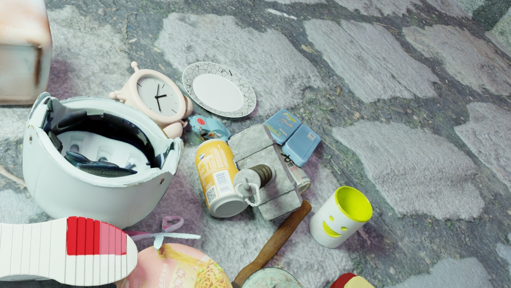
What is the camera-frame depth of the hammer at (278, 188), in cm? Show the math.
Opposite edges: (243, 130), (285, 214)
Physical size across the view ≈ 15.6 cm
Size in the image = √((285 − 243)² + (214 − 130)²) = 94 px
Focal length ≈ 450 px
Depth = focal length × physical size ÷ size in the image = 450 × 15.6 ÷ 94 = 74.7 cm
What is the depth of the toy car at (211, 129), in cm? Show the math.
Opposite edges: (189, 123), (230, 133)
Physical size across the view ≈ 9.0 cm
Size in the image = √((230 − 189)² + (133 − 123)²) = 42 px
Depth = focal length × physical size ÷ size in the image = 450 × 9.0 ÷ 42 = 96.4 cm
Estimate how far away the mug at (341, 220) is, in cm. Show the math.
Opposite edges: (316, 241), (363, 194)
Physical size across the view ≈ 13.3 cm
Size in the image = √((363 − 316)² + (241 − 194)²) = 66 px
Depth = focal length × physical size ÷ size in the image = 450 × 13.3 ÷ 66 = 90.7 cm
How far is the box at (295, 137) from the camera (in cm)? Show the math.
Opposite edges: (270, 117), (310, 156)
Physical size across the view ≈ 12.7 cm
Size in the image = √((310 − 270)² + (156 − 117)²) = 56 px
Depth = focal length × physical size ÷ size in the image = 450 × 12.7 ÷ 56 = 102.1 cm
